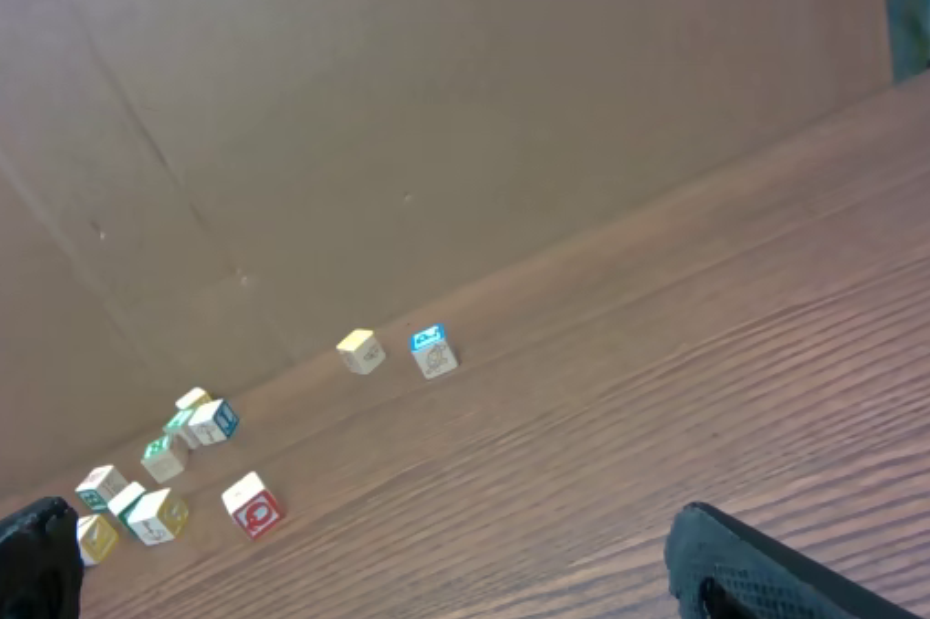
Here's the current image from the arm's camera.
Determine the axial distance between the fingertips and the pale wooden cube at (x=159, y=515). Answer in mm. Answer in a sentence. Answer: The forward distance from the fingertips along the gripper's axis to the pale wooden cube at (x=159, y=515) is 285 mm.
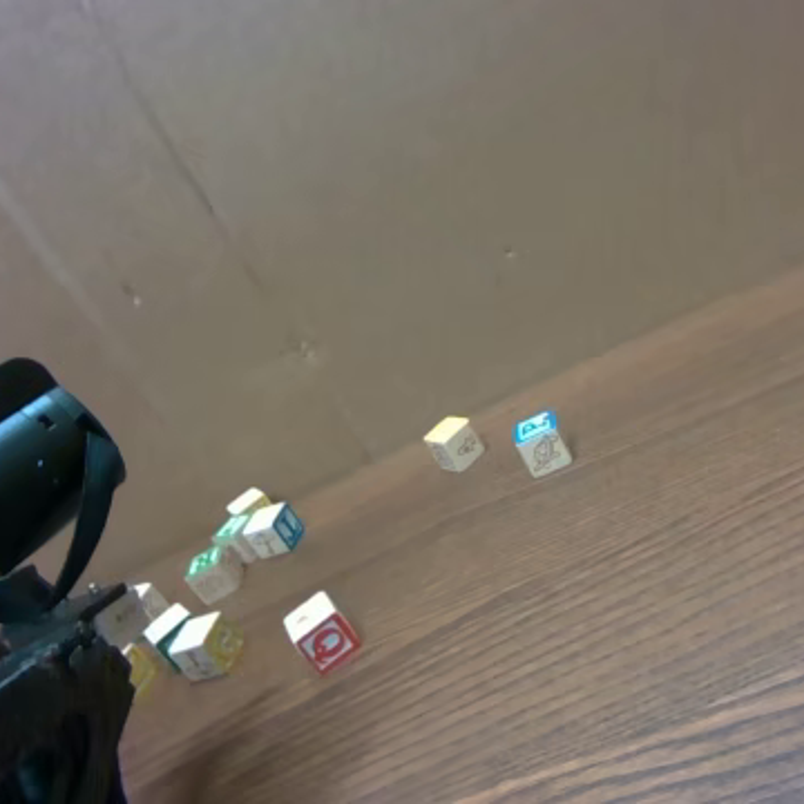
Determine the axial distance between the fingertips and the pale wooden cube at (x=541, y=445). Answer in mm. Answer in a sentence. Answer: The forward distance from the fingertips along the gripper's axis to the pale wooden cube at (x=541, y=445) is 365 mm.
